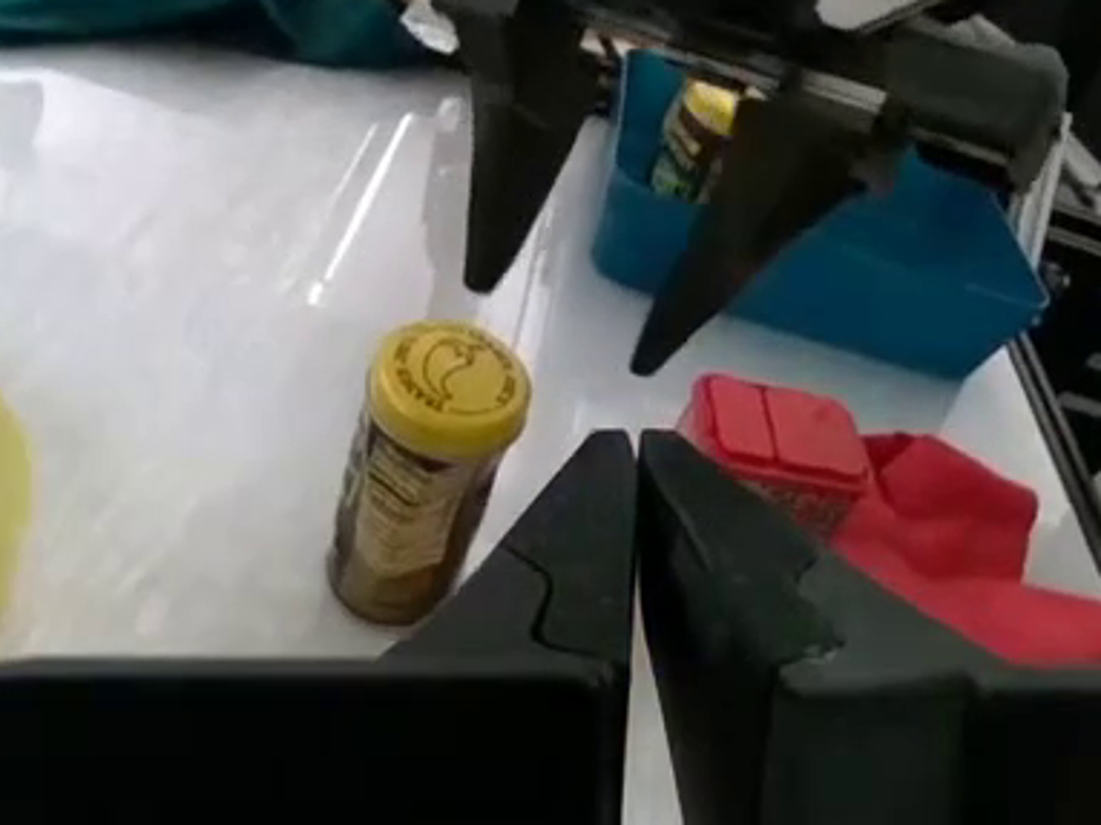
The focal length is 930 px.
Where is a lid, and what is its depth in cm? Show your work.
Pixel: (449, 380)
Edges: (369, 390), (530, 390)
Apparent size = 530 − 369 = 161 px
Real size ≈ 4.9 cm
Depth = focal length × real size ÷ apparent size = 930 × 4.9 ÷ 161 = 28.3 cm
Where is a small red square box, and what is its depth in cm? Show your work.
Pixel: (774, 435)
Edges: (704, 377), (861, 494)
Apparent size = √((861 − 704)² + (494 − 377)²) = 196 px
Real size ≈ 7.2 cm
Depth = focal length × real size ÷ apparent size = 930 × 7.2 ÷ 196 = 34.2 cm
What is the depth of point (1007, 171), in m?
0.20
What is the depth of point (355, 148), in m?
0.57
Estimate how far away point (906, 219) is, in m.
0.67
